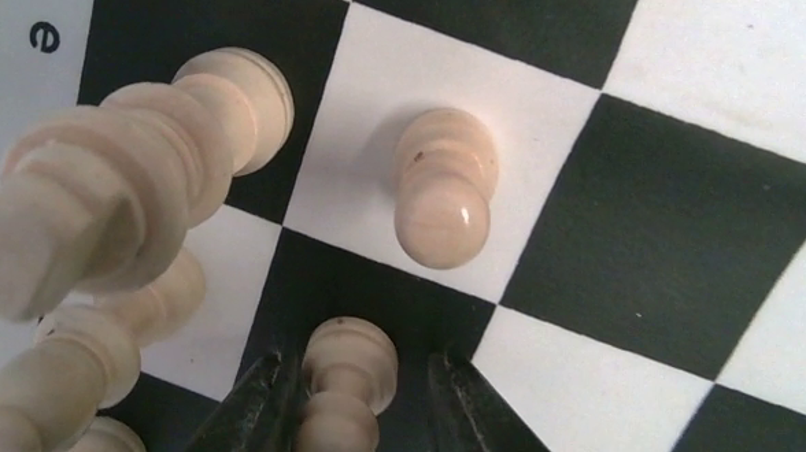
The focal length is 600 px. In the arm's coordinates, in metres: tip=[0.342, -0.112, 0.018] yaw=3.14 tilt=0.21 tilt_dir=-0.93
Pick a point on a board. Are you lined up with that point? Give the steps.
Board: at (684, 308)
Where the gripper would land: (362, 385)
Gap right in the image: about 0.050 m
Gap up in the image: about 0.012 m
Image right, in the arm's axes = (cos(yaw), sin(yaw)) = (cos(3.14), sin(3.14)) = (-1.000, 0.002)
Image up, in the arm's axes = (-sin(yaw), cos(yaw)) = (-0.002, -1.000)
Move = gap right * image right + gap up * image up = 0.050 * (-1.000, 0.002) + 0.012 * (-0.002, -1.000) = (-0.050, -0.012) m
Goal = tip + move = (0.342, -0.112) + (-0.050, -0.012) = (0.292, -0.124) m
Distance to move = sqrt((-0.050)^2 + (-0.012)^2) = 0.051 m
Lined up (within 0.02 m)? 0.051 >= 0.02, so no
